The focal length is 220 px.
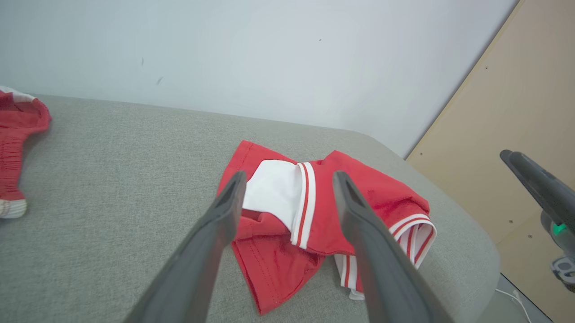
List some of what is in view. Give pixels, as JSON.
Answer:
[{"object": "beige screwed board", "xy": [507, 144]}, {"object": "white cable", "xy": [518, 299]}]

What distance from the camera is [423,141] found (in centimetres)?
108.7

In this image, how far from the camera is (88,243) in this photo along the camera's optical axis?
0.162 metres

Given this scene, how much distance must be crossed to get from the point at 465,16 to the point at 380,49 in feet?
1.253

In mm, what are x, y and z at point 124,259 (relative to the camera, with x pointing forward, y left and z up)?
(166, 130, -70)

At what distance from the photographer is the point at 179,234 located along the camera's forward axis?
19.8 centimetres

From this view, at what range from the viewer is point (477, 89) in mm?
891

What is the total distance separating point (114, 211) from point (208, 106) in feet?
1.346

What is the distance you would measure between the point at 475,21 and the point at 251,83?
877 mm

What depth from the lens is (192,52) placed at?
1.506 ft

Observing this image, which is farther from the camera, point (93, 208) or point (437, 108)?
point (437, 108)

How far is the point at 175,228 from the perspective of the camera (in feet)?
0.660

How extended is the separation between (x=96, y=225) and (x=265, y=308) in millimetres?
156

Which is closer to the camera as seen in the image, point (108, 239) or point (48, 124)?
point (108, 239)

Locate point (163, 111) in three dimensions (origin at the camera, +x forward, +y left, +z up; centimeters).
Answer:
(35.7, 20.9, 10.0)

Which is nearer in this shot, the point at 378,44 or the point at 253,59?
the point at 253,59

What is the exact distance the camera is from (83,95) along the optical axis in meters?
0.410

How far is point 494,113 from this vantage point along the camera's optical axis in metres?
0.858
